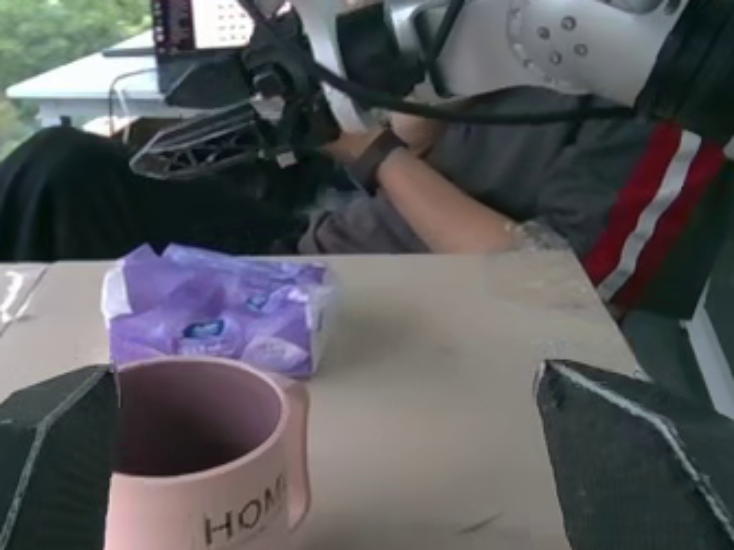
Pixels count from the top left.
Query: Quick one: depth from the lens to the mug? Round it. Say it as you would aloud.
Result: twenty-six centimetres
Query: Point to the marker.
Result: no marker visible
